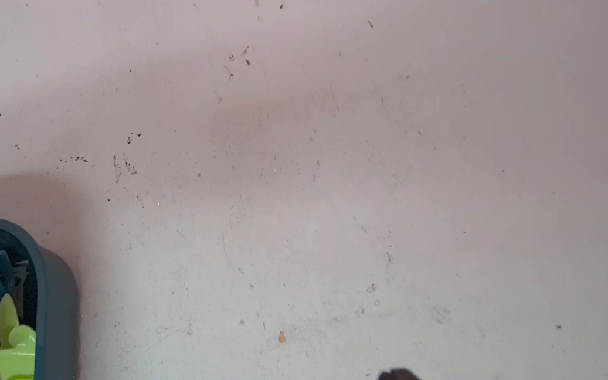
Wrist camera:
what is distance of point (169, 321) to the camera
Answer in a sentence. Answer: The range from the camera to point (169, 321) is 26.0 cm.
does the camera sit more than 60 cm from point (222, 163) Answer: no
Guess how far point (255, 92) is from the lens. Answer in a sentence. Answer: The scene depth at point (255, 92) is 31.2 cm.
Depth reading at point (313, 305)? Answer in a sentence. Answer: The range from the camera to point (313, 305) is 26.9 cm.
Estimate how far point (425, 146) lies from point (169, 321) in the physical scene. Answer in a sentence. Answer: Measured in 3D, the distance from point (169, 321) to point (425, 146) is 21.0 cm.
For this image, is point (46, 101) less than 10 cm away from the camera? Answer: no
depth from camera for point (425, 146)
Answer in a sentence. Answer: From where the picture was taken, point (425, 146) is about 30.4 cm away.
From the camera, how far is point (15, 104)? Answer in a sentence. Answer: The scene depth at point (15, 104) is 30.2 cm.
